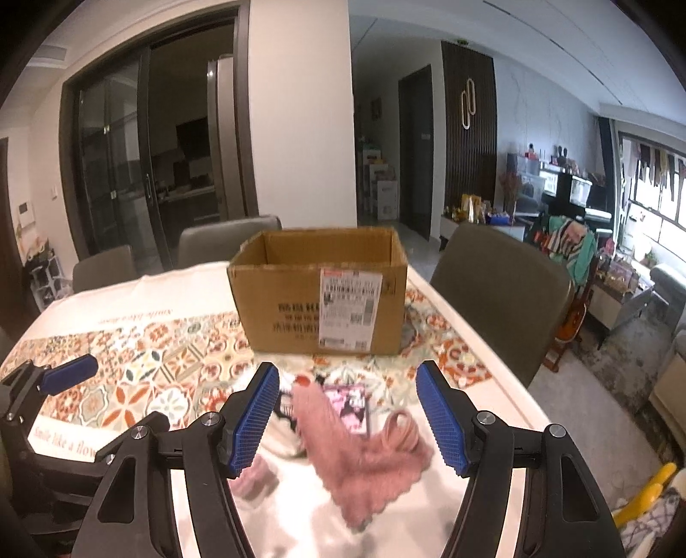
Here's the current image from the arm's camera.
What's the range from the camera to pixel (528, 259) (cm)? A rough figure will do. 40
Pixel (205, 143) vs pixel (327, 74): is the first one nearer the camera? nope
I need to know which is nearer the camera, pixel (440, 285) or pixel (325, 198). pixel (440, 285)
